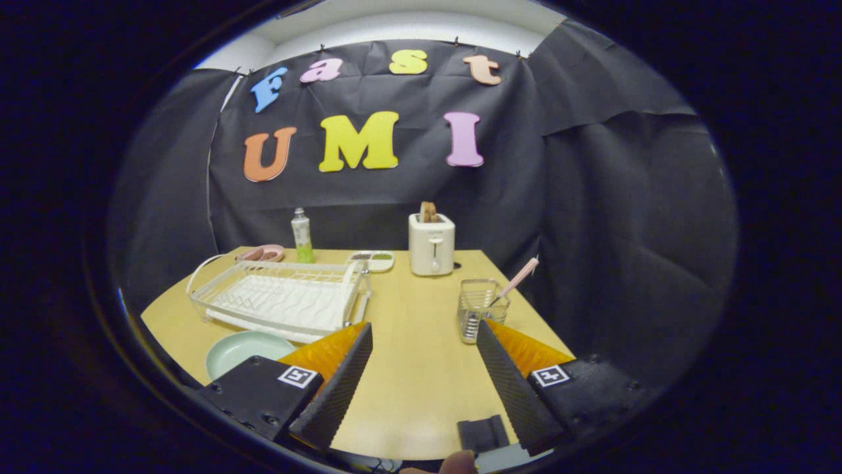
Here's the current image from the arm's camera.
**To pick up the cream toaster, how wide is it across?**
About 127 millimeters

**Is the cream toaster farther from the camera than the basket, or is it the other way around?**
The cream toaster

